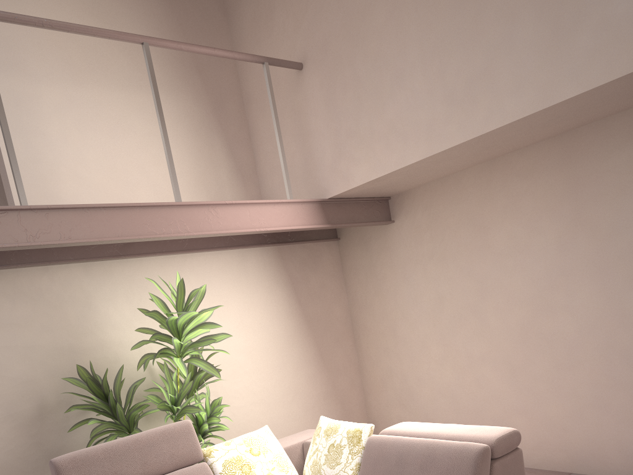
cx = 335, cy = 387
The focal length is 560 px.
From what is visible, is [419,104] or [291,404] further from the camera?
[291,404]

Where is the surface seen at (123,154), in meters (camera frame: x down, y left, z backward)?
(-1.68, 1.53, -4.04)

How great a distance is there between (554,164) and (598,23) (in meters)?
1.02

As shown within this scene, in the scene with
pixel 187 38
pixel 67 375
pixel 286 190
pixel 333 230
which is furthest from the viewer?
pixel 333 230

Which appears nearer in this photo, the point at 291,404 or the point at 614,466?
the point at 614,466

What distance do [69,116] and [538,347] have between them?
3.58 metres

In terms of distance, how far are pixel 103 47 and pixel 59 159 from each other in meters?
0.91

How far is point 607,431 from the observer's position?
3.69 metres

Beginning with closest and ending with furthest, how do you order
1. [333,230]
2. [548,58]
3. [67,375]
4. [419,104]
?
[548,58] < [419,104] < [67,375] < [333,230]

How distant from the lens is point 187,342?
3.81 metres

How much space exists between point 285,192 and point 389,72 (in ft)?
4.36

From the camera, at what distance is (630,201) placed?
3.28 meters

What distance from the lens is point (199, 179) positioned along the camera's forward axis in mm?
4421

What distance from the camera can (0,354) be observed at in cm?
345

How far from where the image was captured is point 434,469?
9.00ft

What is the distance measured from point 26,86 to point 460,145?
2.82 metres

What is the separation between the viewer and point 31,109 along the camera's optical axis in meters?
3.65

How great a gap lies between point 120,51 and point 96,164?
0.87 m

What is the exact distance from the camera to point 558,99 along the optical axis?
2792 mm

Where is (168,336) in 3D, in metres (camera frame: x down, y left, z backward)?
(-0.32, 1.03, -3.47)

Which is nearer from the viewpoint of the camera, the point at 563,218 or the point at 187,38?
the point at 563,218

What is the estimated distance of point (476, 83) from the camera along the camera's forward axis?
10.2 ft

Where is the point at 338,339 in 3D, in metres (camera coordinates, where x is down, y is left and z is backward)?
(-0.45, -0.03, -5.21)
